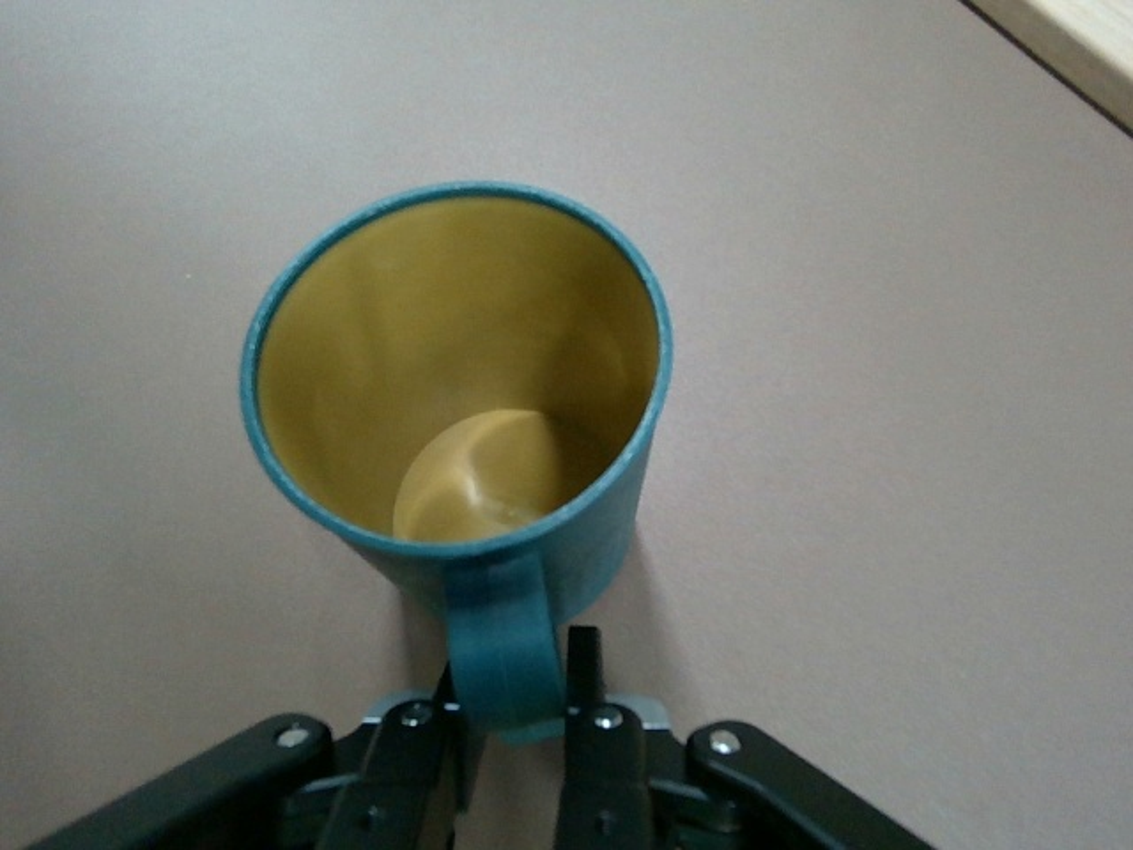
> Can I get the width of the handle at (505, 659)? (Unit: inches) Leave out the unit.
0.7
> Compute the depth of the handle at (505, 659) in camera coordinates. (Unit: inches) Leave out the unit.
4.6
